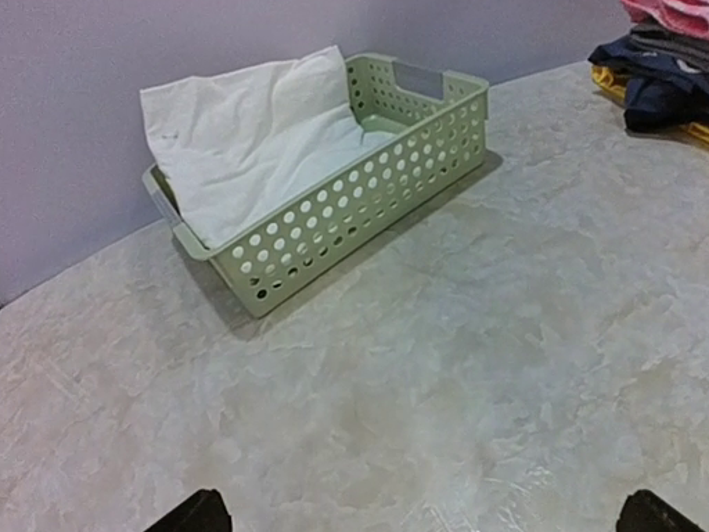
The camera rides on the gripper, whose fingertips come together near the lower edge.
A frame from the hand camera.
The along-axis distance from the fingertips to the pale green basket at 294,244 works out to 261 mm.
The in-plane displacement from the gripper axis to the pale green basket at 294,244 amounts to 96 mm left and 31 mm down.
